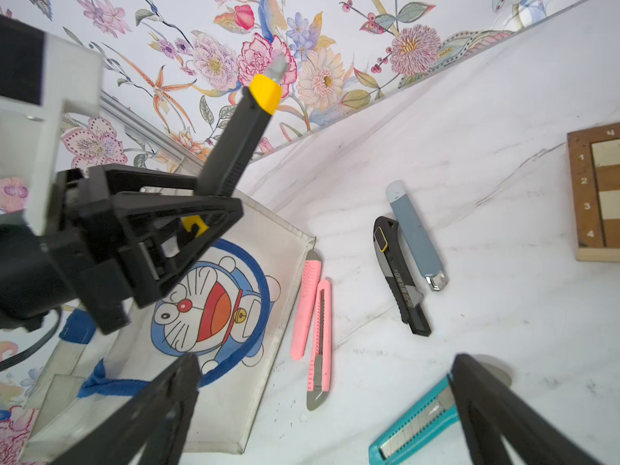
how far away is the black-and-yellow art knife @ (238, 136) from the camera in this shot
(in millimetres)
Approximately 185 millimetres.
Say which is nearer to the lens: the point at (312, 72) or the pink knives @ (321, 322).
The pink knives @ (321, 322).
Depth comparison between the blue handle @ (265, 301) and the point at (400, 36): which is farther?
The point at (400, 36).
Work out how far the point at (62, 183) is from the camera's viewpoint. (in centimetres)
Approximately 16.0 centimetres.
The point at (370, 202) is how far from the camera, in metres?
Approximately 0.426 metres.
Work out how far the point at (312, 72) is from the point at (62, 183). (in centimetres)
Approximately 50.9 centimetres.
